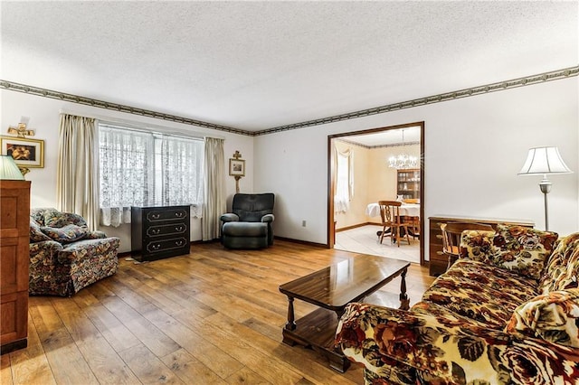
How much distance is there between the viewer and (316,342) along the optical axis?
5.94ft

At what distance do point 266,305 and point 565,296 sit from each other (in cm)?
220

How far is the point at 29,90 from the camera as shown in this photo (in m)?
3.40

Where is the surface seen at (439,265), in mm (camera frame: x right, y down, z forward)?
(1889, 919, 3396)

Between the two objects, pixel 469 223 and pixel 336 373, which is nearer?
pixel 336 373

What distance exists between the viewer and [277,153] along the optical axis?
5797mm

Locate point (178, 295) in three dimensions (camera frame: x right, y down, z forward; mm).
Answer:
(-1132, 1058, 2750)

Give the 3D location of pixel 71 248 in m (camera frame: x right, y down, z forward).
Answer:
(-2.26, 0.59, 2.79)

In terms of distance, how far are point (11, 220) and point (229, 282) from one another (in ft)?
6.50

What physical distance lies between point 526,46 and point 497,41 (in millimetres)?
354

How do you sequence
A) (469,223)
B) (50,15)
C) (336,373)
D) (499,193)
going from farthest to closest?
(499,193), (469,223), (50,15), (336,373)

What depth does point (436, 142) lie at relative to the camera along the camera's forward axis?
378cm

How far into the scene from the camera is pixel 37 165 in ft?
11.3

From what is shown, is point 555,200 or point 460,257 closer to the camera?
point 460,257

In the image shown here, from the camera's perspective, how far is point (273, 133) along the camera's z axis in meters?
5.86

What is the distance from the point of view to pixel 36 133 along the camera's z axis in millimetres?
3461

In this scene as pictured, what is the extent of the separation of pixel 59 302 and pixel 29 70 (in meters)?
2.49

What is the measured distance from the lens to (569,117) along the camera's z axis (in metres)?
2.93

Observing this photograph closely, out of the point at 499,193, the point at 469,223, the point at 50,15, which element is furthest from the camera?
the point at 499,193

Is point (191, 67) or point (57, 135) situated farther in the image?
point (57, 135)

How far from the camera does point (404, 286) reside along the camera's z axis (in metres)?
2.65

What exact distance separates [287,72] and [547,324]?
9.45 feet

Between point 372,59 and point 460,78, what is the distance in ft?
4.09
